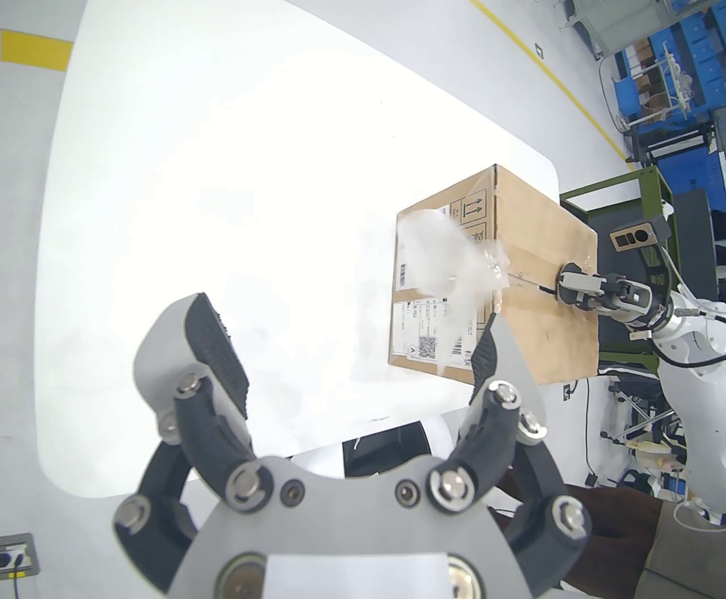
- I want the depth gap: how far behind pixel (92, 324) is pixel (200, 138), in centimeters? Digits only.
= 5.5
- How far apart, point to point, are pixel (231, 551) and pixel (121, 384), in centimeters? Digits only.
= 25.8
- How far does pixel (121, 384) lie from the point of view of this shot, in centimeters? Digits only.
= 23.1
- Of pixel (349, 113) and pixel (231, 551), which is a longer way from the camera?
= pixel (349, 113)
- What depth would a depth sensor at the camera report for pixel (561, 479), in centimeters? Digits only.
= 7.2
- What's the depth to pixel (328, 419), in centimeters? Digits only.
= 34.8
